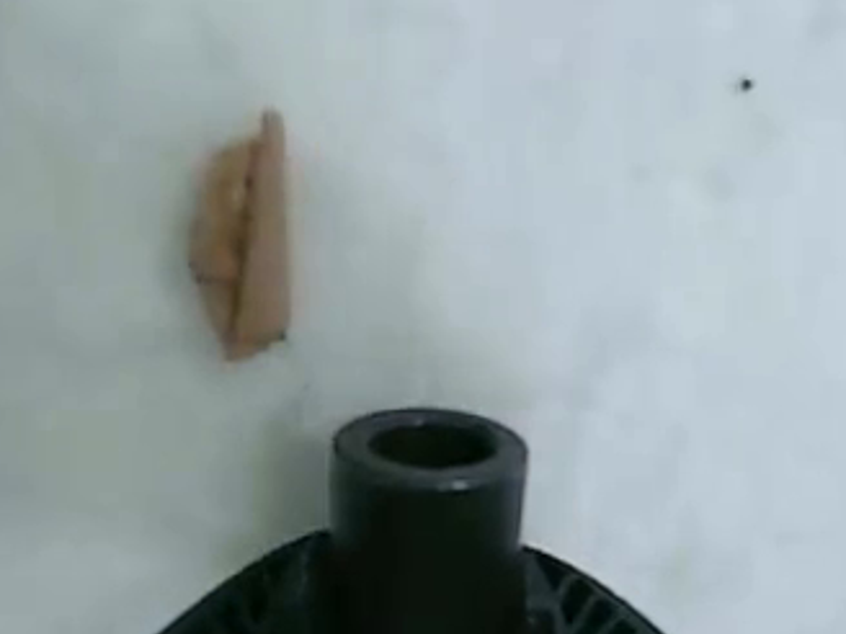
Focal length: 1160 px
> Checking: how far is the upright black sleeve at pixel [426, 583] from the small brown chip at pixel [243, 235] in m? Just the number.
0.037
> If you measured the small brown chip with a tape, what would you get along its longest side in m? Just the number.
0.020
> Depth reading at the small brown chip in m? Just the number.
0.107
